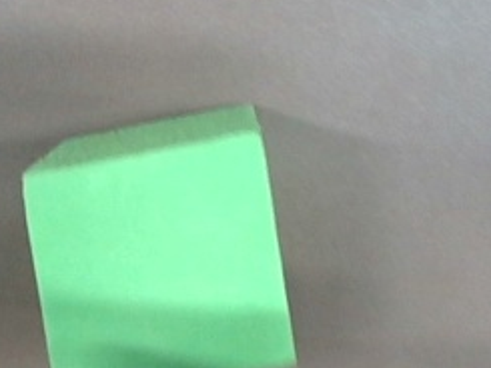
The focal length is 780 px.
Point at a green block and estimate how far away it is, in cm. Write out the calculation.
Pixel: (149, 215)
Opposite edges: (37, 273), (274, 235)
Apparent size = √((274 − 37)² + (273 − 235)²) = 240 px
Real size ≈ 5.9 cm
Distance from the camera = focal length × real size ÷ apparent size = 780 × 5.9 ÷ 240 = 19.2 cm
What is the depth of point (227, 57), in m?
0.239
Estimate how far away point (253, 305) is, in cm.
18.9
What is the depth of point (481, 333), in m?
0.249
